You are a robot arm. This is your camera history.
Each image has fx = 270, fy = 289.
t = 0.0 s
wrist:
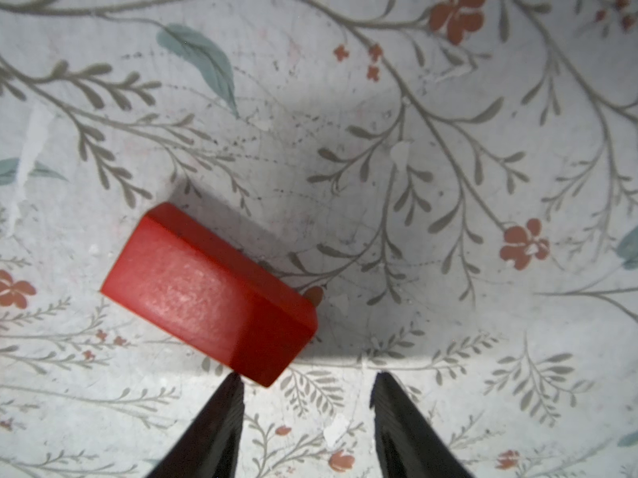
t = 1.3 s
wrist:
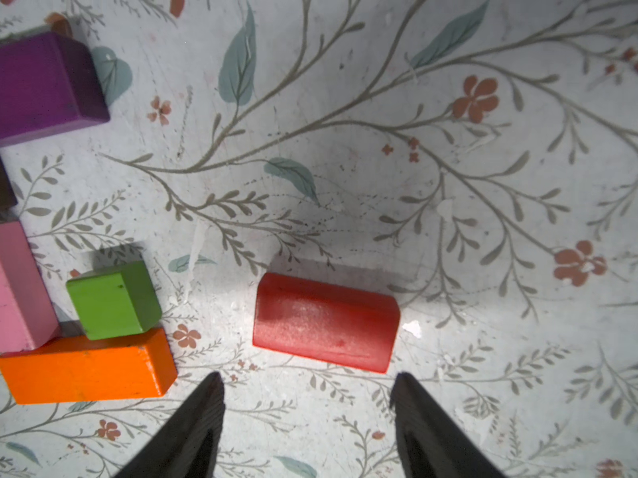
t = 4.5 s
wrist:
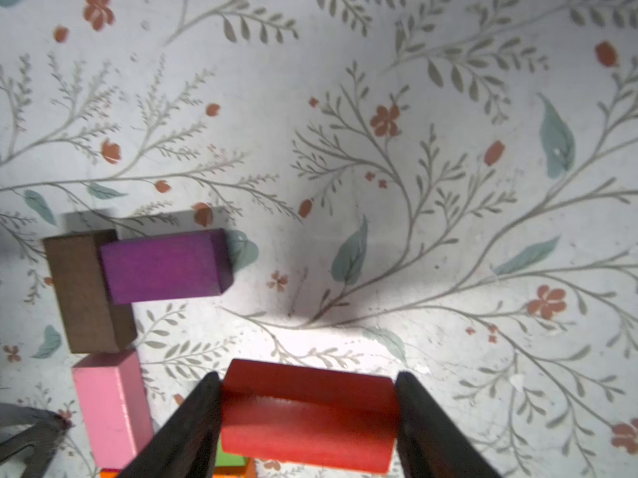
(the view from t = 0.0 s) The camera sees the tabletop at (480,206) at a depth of 9 cm.
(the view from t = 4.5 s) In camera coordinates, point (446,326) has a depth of 13 cm.
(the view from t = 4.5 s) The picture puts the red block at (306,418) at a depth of 9 cm.
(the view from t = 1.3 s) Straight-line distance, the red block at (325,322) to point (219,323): 6 cm.
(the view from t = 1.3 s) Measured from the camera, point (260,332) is 12 cm away.
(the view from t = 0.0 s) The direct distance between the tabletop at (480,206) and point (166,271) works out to 10 cm.
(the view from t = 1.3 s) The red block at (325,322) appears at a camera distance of 11 cm.
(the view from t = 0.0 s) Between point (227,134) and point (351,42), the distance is 4 cm.
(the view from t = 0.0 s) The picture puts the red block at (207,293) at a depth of 8 cm.
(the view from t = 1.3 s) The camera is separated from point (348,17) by 10 cm.
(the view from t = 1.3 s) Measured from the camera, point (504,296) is 12 cm away.
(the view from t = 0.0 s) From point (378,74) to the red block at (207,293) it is 8 cm.
